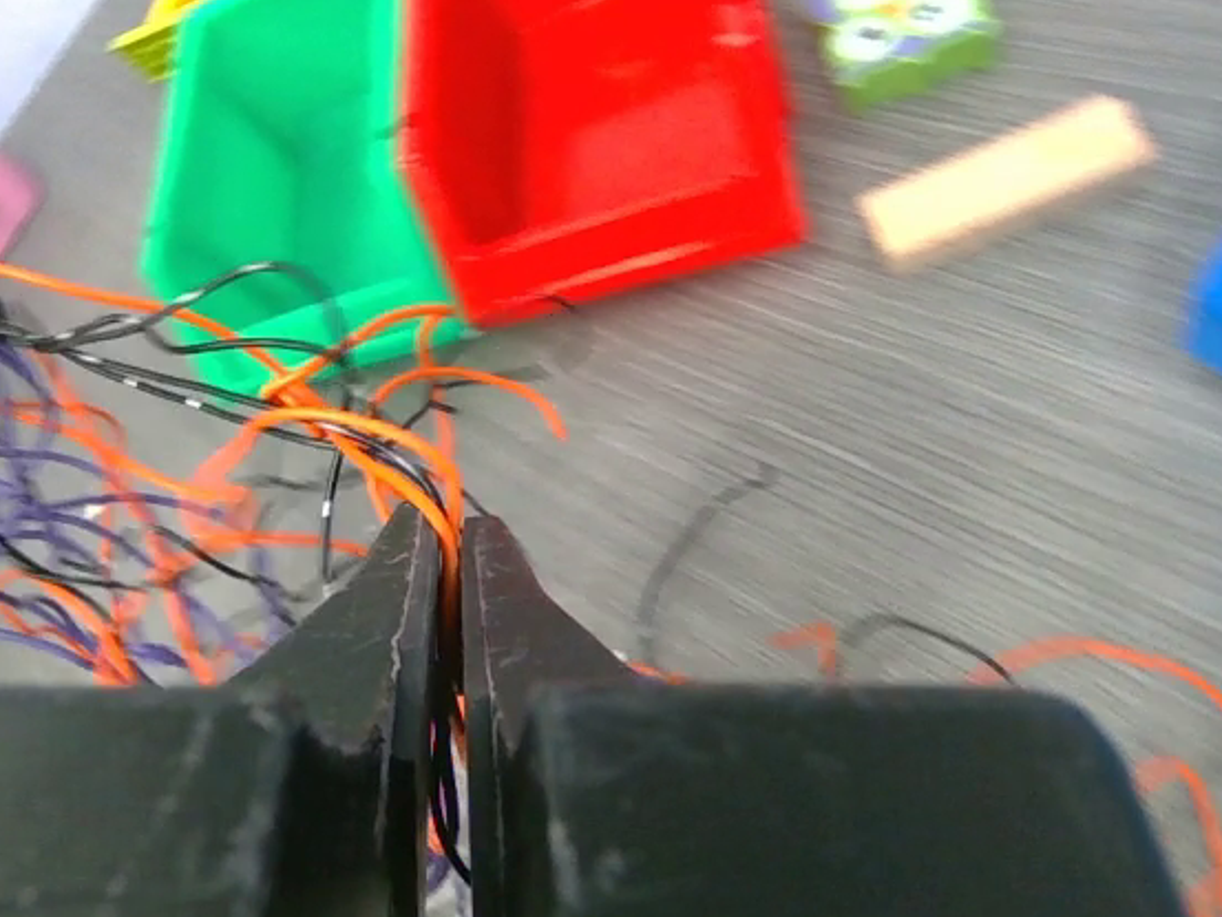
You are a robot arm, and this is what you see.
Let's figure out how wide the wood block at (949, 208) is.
3 centimetres
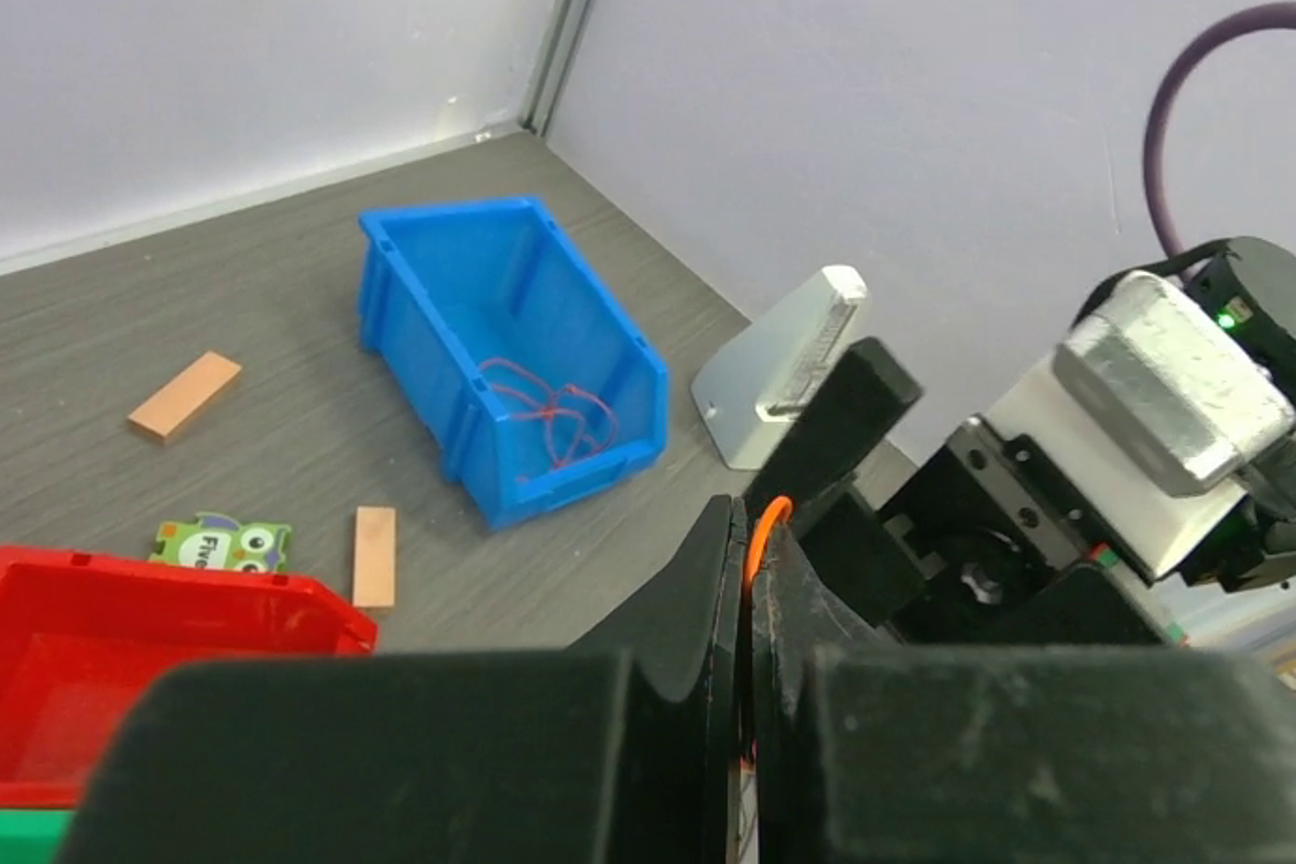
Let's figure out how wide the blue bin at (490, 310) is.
17 centimetres
